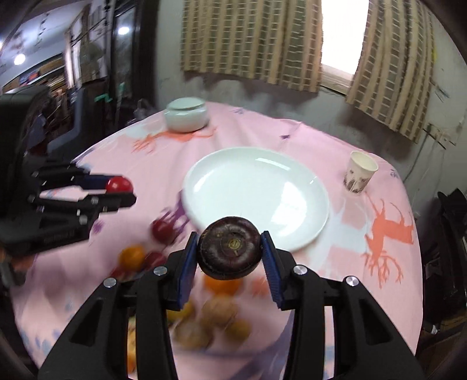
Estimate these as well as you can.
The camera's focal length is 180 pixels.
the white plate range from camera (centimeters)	33.9
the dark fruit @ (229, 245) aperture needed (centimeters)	3.8
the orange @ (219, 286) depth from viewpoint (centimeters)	18.0
